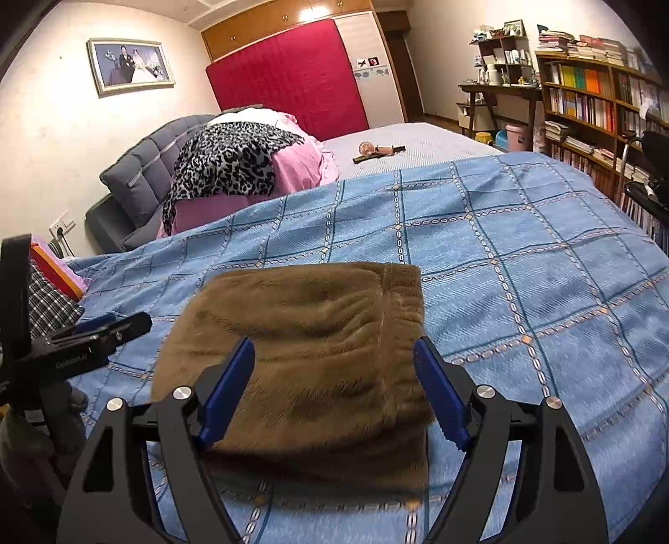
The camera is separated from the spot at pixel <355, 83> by 247.3 centimeters.
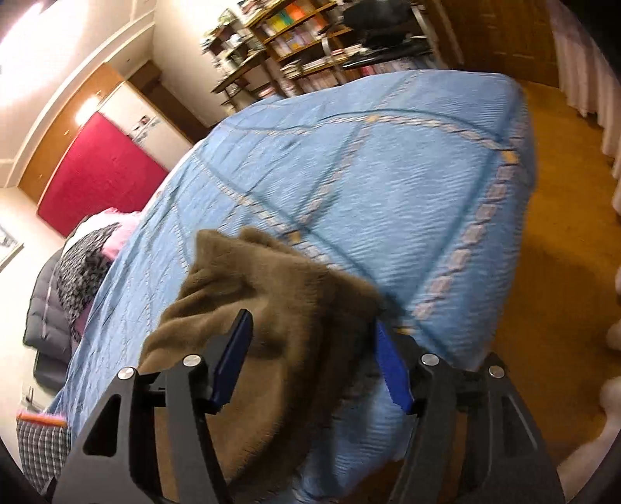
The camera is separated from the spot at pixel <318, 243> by 17.4 centimeters.
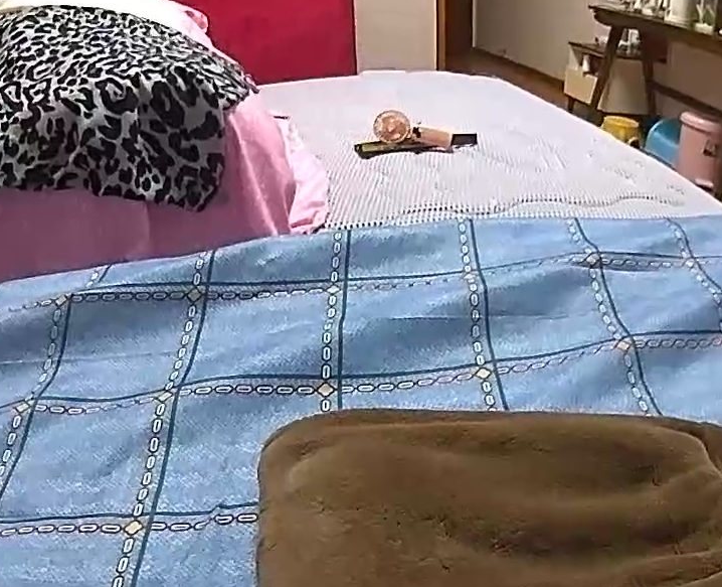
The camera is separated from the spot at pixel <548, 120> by 187.2 centimeters.
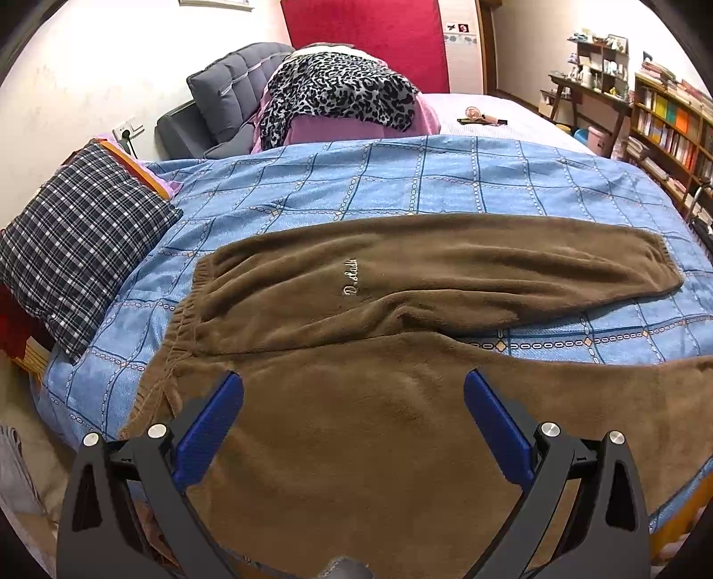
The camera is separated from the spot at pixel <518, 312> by 27.7 centimeters.
